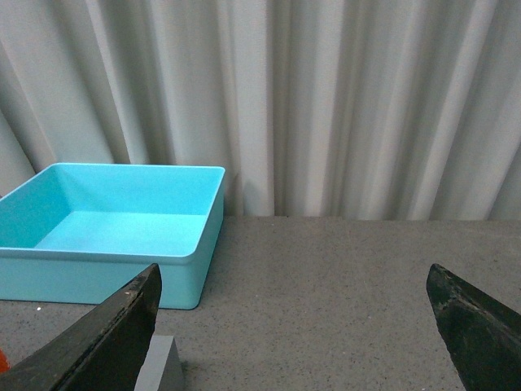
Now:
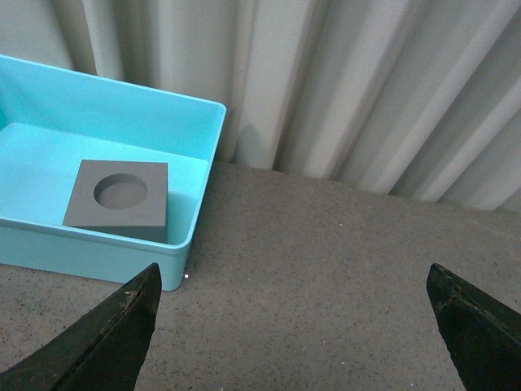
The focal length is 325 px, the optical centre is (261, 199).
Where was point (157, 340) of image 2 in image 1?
[180, 346]
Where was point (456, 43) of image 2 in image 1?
[387, 86]
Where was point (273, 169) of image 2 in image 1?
[276, 214]
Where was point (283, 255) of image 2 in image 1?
[286, 275]
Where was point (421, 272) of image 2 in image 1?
[417, 275]
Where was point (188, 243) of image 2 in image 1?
[194, 253]
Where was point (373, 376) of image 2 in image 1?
[373, 361]
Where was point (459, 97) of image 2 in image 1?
[414, 126]
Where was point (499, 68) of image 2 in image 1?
[433, 97]
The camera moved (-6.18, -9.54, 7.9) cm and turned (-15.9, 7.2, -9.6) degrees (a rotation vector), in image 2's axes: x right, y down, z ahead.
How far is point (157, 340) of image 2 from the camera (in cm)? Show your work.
In image 1: (180, 346)
Lens distortion: small
Corrected for the turn = (180, 346) rotated by (15.9, -7.2, 9.6) degrees = (127, 233)
Shift in y = 233 − 340 = -107 px
Pixels from centre = 233 − 199 = 34 px
Depth = (focal length × move down − pixels from centre × move ahead) ÷ shift = (325 × (-9.54) − 34 × 7.9) ÷ (-107) = (-3100.5 − 268.6) ÷ (-107) = -3369.1 ÷ (-107) = 31.5 cm
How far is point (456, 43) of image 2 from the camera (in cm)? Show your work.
In image 1: (387, 86)
Lens distortion: small
Corrected for the turn = (387, 86) rotated by (15.9, -7.2, 9.6) degrees = (382, 3)
Shift in x = 382 − 456 = -74 px
Pixels from centre = 382 − 261 = 121 px
Depth = (focal length × move right − pixels from centre × move ahead) ÷ shift = (325 × (-6.18) − 121 × 7.9) ÷ (-74) = (-2008.5 − 955.9) ÷ (-74) = -2964.4 ÷ (-74) = 40.1 cm
